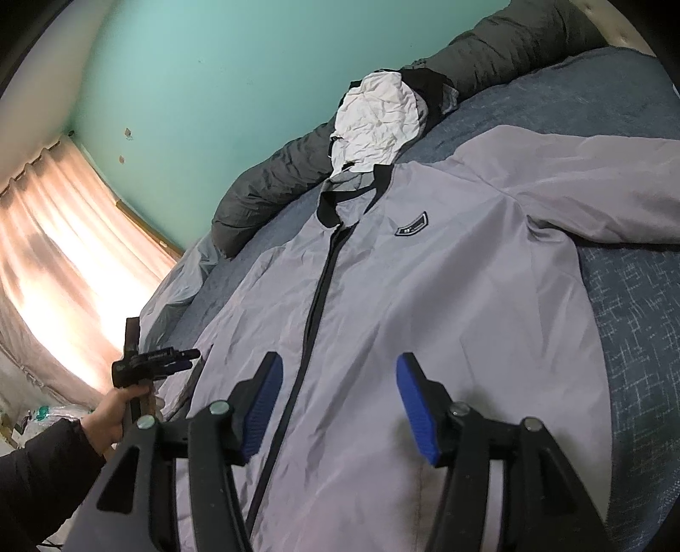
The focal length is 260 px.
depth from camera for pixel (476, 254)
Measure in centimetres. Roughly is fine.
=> 18
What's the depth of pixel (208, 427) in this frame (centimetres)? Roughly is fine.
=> 6
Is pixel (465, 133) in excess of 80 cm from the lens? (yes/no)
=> No
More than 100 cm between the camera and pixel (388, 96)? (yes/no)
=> No
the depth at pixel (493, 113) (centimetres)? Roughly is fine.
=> 36
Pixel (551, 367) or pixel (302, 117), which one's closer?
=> pixel (551, 367)
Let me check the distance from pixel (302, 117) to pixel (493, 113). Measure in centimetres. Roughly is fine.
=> 84
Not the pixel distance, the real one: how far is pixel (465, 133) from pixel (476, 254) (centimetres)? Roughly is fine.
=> 36
